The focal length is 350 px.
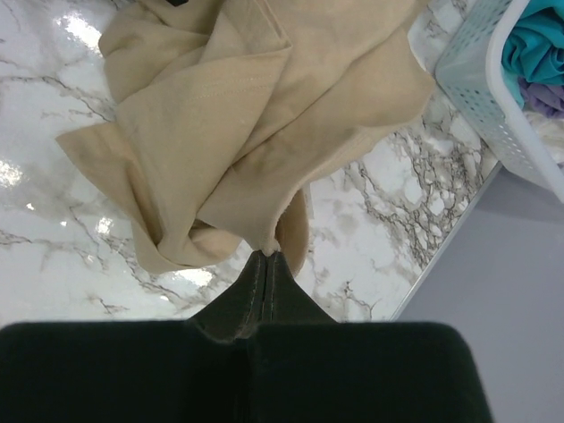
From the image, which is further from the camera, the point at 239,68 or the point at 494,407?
the point at 494,407

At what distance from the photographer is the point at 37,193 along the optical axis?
0.894 ft

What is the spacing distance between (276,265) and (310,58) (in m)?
0.177

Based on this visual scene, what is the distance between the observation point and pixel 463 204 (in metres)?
0.441

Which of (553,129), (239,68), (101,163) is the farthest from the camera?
(553,129)

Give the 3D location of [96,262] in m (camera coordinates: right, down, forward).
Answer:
(-0.158, 0.044, 0.299)

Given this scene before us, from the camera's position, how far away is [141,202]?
0.264 m

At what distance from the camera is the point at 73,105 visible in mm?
268

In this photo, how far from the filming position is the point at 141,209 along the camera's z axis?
0.866ft

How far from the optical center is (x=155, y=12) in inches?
10.06

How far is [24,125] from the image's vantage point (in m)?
0.260

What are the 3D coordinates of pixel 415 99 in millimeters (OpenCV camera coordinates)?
(109, -91, 285)

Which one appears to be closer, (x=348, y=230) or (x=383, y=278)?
(x=348, y=230)

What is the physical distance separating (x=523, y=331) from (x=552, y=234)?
122mm

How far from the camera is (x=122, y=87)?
0.839 feet

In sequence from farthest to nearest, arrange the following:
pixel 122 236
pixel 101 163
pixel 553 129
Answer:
pixel 553 129
pixel 122 236
pixel 101 163

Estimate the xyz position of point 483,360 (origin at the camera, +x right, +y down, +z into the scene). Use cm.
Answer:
(22.8, 16.9, 39.1)

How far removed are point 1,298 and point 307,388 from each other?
1.118 feet

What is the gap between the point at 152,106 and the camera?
236mm

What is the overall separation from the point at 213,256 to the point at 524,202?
0.418 meters

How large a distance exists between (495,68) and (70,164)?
0.346 m

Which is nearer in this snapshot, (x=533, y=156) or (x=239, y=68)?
(x=239, y=68)

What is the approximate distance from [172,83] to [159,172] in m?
0.059
